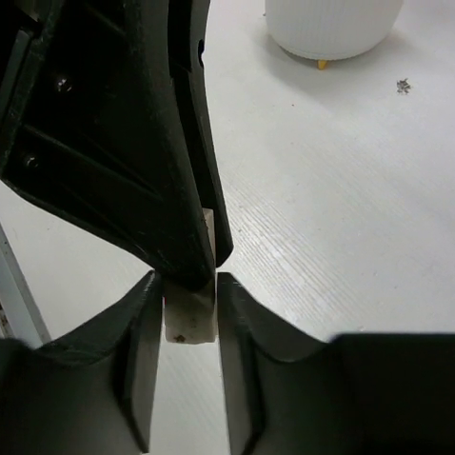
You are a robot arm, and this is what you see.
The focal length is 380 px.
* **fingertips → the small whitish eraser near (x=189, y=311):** 0.5 inches
